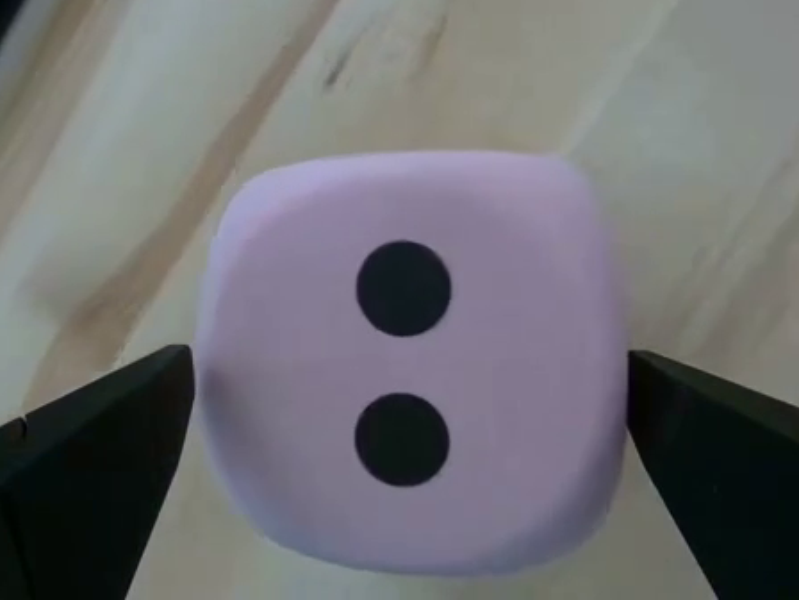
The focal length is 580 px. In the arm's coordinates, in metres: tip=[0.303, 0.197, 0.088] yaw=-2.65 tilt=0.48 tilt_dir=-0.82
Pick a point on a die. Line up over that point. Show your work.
Die: pixel (407, 359)
Spot straight below the gripper: (407, 384)
Offset right in the image ≈ 0.000 m
Offset up in the image ≈ 0.004 m
Image right, in the arm's axes = (cos(yaw), sin(yaw)) = (cos(-2.65), sin(-2.65)) = (-0.882, -0.472)
Image up, in the arm's axes = (-sin(yaw), cos(yaw)) = (0.472, -0.882)
Move = offset right × image right + offset up × image up = 0.000 × (-0.882, -0.472) + 0.004 × (0.472, -0.882) = (0.002, -0.004) m
Target = tip + move = (0.303, 0.197) + (0.002, -0.004) = (0.305, 0.193) m
Distance to move = √(0.002² + (-0.004)²) = 0.004 m
Already lined up (within 0.02 m)? 0.004 < 0.02, so yes
